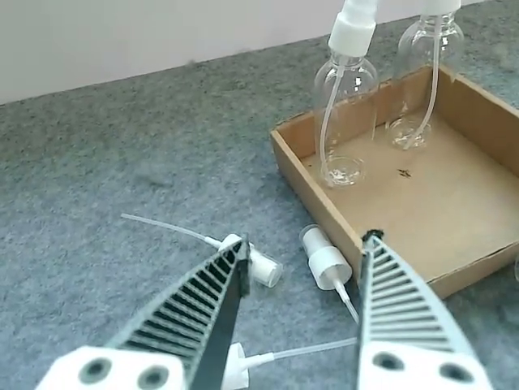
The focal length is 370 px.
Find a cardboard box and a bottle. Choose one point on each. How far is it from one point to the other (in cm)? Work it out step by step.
Cardboard box: at (448, 217), depth: about 25.4 cm
Bottle: at (346, 80), depth: about 22.2 cm
Difference in the image plane: about 11.4 cm
Depth difference = 25.4 - 22.2 = 3.2 cm
Distance = sqrt(difference in the image plane^2 + depth difference^2) = sqrt(11.4^2 + 3.2^2) = 11.8 cm
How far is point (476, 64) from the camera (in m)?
0.359
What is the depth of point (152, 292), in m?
0.252
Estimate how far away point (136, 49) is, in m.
0.424
